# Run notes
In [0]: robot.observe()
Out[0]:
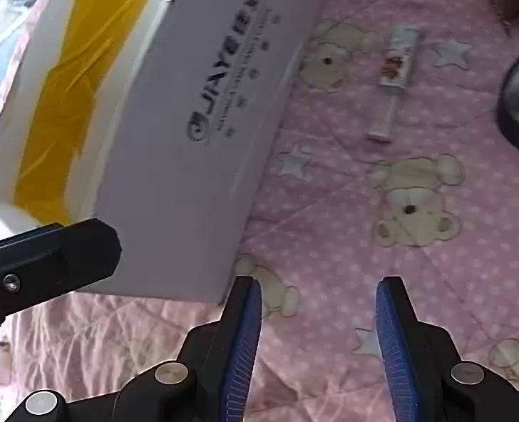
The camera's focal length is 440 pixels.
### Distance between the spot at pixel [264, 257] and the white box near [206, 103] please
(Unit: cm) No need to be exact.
Approx. 11 cm

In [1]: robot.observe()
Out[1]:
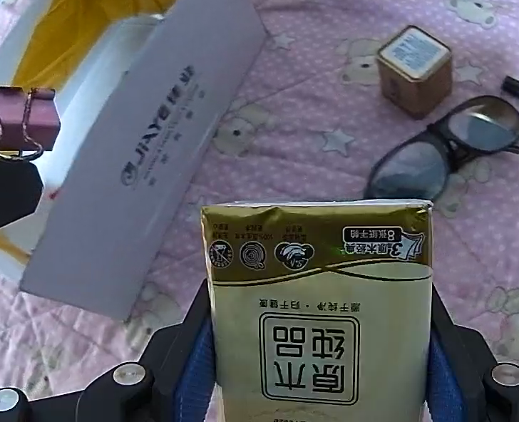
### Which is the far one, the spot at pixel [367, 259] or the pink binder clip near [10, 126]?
The pink binder clip near [10, 126]

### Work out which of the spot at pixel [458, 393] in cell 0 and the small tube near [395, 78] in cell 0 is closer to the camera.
The spot at pixel [458, 393] in cell 0

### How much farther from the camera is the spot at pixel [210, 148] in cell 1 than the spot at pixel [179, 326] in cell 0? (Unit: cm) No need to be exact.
6 cm

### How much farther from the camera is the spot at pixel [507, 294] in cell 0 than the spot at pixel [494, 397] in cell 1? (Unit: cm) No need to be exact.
13 cm

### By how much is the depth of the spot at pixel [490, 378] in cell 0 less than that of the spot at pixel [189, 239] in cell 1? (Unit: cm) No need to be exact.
28 cm

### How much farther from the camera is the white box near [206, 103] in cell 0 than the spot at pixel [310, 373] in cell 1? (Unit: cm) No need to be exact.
16 cm

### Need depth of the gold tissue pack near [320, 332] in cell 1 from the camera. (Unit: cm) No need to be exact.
Approx. 9 cm

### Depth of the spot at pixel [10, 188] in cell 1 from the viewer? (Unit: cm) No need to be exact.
Approx. 12 cm

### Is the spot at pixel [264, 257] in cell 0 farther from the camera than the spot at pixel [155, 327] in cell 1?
No

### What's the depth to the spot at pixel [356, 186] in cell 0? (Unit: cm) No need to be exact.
Approx. 26 cm

